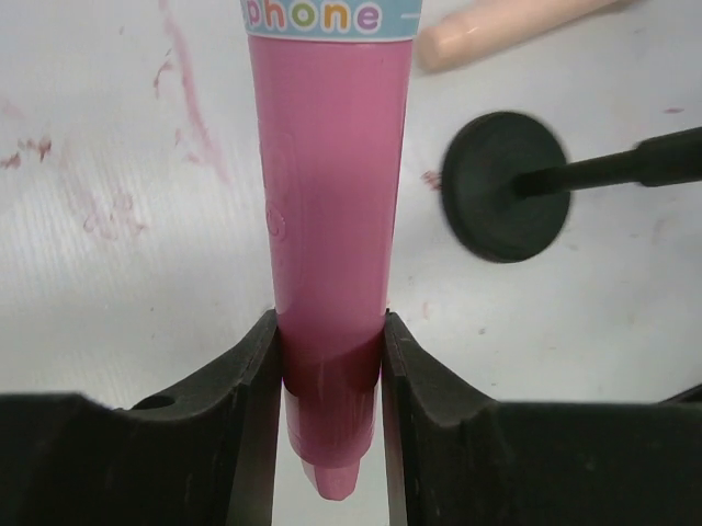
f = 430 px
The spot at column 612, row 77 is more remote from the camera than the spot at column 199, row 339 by 4 inches.
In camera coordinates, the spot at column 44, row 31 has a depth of 9 inches.
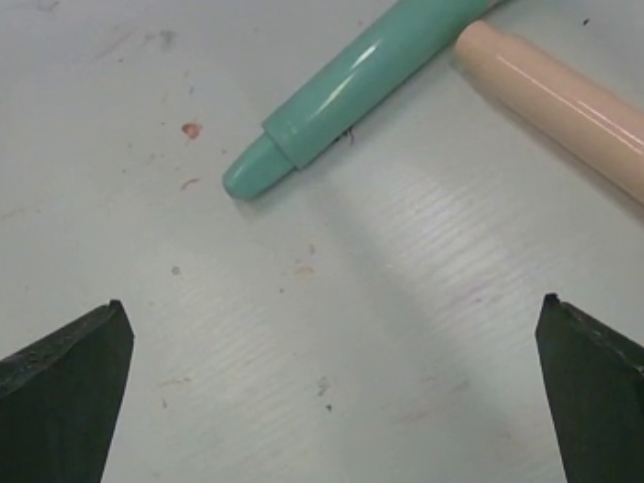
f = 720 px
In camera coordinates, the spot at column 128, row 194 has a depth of 17 inches.
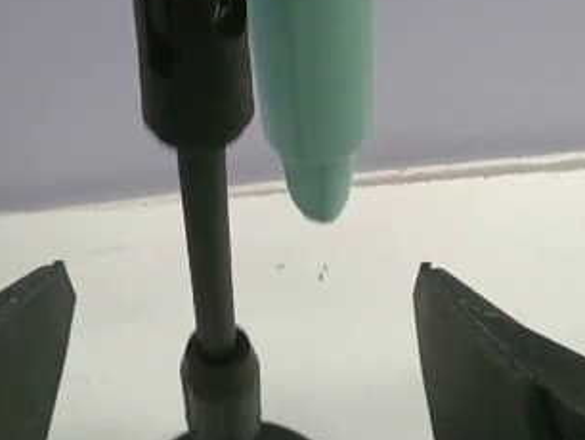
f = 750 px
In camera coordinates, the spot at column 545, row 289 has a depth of 17 inches.
